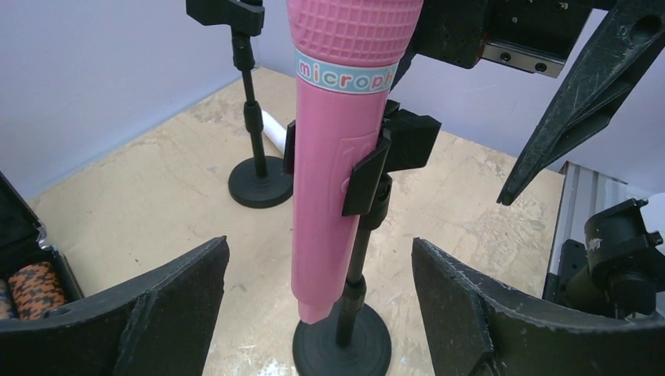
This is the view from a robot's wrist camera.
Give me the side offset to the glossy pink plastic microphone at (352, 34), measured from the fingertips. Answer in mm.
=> 12 mm to the right
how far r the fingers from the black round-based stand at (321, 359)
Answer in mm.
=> Approximately 263 mm
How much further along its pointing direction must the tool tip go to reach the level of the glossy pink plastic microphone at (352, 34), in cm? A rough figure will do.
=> Approximately 2 cm
